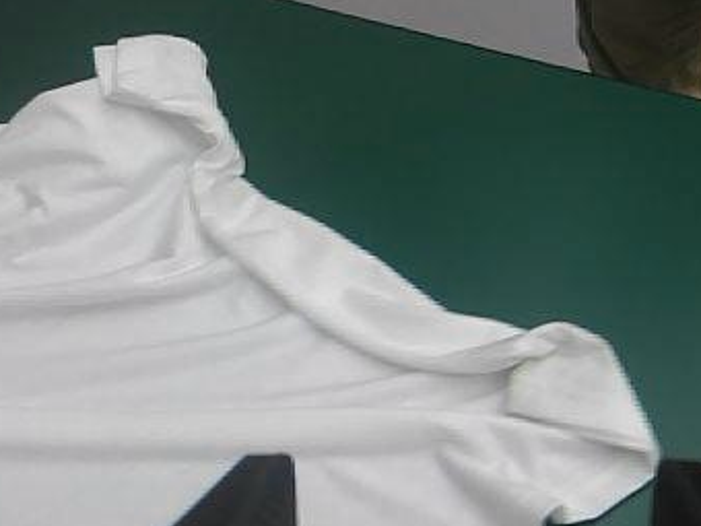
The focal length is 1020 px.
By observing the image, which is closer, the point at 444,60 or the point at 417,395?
the point at 417,395

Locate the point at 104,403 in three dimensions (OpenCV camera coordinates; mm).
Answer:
(-139, 80, 602)

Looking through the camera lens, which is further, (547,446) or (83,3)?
(83,3)

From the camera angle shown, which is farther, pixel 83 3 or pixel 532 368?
pixel 83 3

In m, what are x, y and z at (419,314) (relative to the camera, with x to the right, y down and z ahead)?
(0.041, 0.031, 0.604)

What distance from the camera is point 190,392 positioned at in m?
0.596

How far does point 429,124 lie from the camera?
0.720 m

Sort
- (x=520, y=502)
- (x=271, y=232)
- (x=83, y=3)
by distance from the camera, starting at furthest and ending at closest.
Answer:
(x=83, y=3) → (x=271, y=232) → (x=520, y=502)

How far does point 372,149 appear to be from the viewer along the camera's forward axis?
2.334ft

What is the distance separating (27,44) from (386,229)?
0.343 metres

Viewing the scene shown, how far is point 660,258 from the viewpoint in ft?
2.048

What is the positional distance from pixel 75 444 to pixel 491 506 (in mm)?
234

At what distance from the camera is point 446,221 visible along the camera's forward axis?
26.09 inches

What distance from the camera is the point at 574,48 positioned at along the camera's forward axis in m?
2.048

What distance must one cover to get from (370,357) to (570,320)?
0.401 ft

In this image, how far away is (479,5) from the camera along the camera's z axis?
2160mm

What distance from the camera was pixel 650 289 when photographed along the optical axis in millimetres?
610

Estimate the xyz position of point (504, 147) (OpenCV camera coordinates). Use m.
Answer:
(0.106, -0.080, 0.698)

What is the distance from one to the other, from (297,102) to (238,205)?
0.364 feet

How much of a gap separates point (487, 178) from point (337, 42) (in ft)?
0.603

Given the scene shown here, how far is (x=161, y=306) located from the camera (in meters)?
0.636

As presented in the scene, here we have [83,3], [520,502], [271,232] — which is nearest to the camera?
[520,502]

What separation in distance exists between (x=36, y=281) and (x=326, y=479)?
23.3 cm
